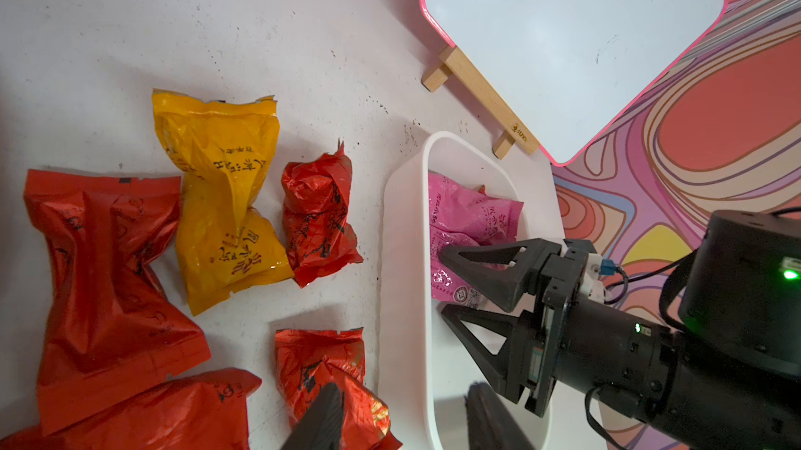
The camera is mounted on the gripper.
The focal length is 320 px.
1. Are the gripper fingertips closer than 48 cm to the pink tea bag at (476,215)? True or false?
True.
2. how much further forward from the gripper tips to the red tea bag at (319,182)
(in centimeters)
12.0 cm.
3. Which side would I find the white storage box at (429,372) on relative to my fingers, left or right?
Right.
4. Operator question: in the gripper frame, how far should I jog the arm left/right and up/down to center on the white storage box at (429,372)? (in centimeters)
Right 1.6 cm / down 7.8 cm.
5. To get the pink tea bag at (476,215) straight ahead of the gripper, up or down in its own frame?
Down.
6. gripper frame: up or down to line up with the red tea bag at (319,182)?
Up.
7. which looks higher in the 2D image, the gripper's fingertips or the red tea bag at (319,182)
The red tea bag at (319,182).
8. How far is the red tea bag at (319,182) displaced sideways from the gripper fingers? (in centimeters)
Left 5.1 cm.
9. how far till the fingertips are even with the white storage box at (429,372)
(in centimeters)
7.3 cm.
